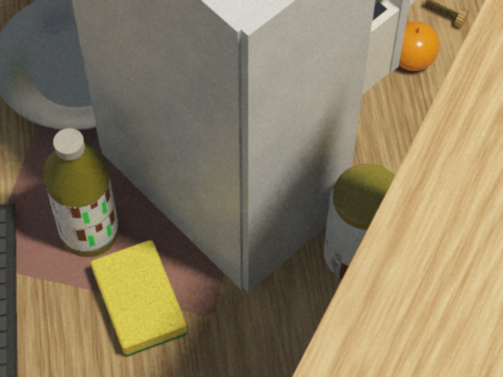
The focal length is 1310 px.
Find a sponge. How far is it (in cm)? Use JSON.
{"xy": [138, 298], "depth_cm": 141.6}
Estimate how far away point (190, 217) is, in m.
1.427
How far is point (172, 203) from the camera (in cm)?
144.7
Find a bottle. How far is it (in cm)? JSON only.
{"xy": [81, 195], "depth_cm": 135.0}
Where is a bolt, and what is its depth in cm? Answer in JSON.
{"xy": [449, 12], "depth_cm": 161.9}
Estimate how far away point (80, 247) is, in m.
1.450
